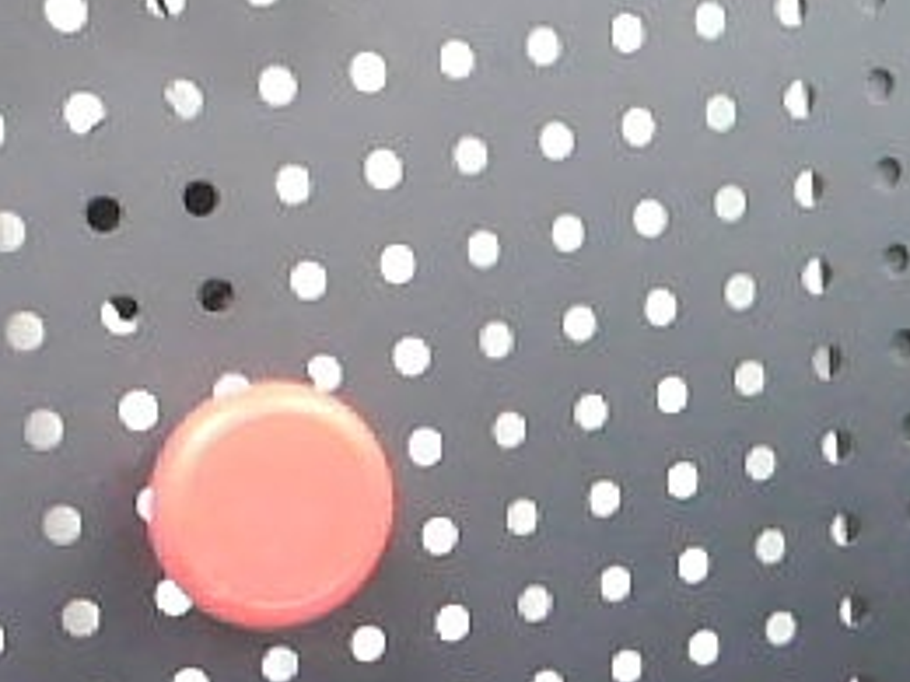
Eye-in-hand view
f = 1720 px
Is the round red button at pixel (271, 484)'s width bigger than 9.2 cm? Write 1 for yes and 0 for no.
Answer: 0
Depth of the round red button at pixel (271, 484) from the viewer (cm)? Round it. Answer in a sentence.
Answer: Measured from the camera, the round red button at pixel (271, 484) is 27 cm away.
